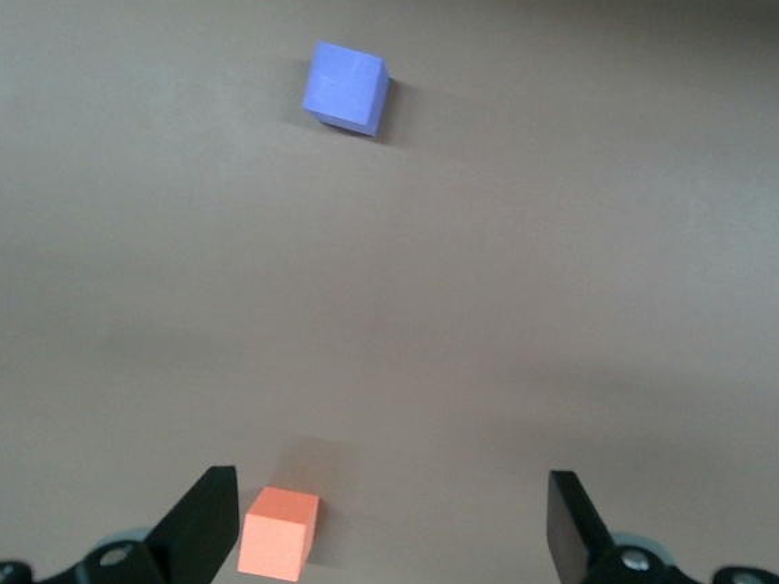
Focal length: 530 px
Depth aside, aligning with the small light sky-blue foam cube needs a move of 63 millimetres to the left and 195 millimetres up.
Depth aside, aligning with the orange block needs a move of 138 millimetres to the left and 213 millimetres down.
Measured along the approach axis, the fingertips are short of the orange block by 346 millimetres.
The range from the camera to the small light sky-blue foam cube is 466 millimetres.
